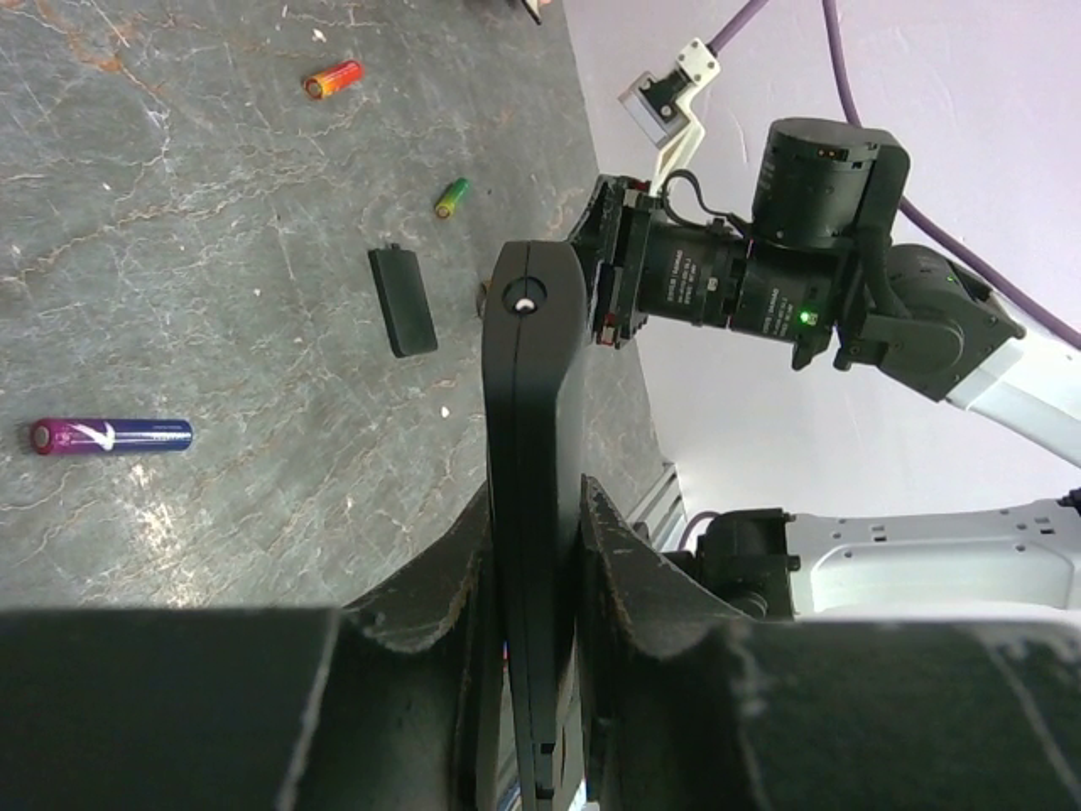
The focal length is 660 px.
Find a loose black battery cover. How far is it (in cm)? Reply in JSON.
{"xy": [402, 303], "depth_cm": 35.0}
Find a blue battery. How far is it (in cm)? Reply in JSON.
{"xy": [110, 436], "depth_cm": 19.0}
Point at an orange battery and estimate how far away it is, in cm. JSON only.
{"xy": [333, 80], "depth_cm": 31.8}
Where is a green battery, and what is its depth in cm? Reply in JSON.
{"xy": [451, 198], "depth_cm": 41.2}
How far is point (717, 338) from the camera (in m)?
0.805
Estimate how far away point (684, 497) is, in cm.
86.0
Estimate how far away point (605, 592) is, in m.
0.088
